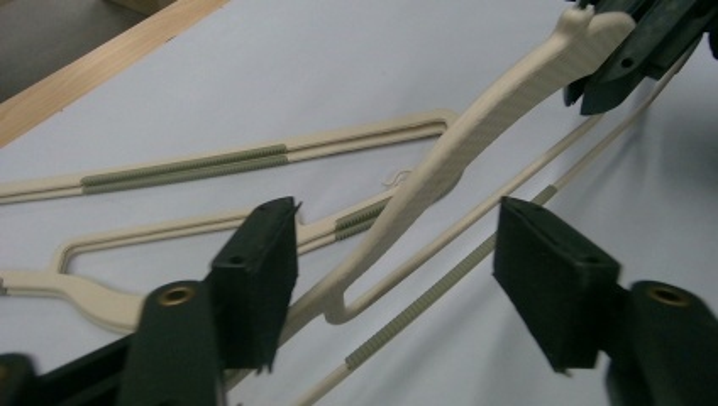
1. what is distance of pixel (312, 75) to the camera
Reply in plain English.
Judging by eye, pixel (312, 75) is 13.4 inches from the camera.
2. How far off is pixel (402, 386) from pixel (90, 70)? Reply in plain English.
The segment joining pixel (90, 70) and pixel (402, 386) has a length of 17.1 inches.
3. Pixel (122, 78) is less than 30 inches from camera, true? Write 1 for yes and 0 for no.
1
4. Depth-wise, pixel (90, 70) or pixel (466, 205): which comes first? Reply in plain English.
Depth-wise, of pixel (90, 70) and pixel (466, 205), the nearer is pixel (466, 205).
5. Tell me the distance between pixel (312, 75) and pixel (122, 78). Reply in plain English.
The straight-line distance between pixel (312, 75) and pixel (122, 78) is 7.0 inches.
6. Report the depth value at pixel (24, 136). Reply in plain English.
In camera coordinates, pixel (24, 136) has a depth of 11.8 inches.
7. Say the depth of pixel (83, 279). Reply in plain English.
Judging by eye, pixel (83, 279) is 8.7 inches from the camera.
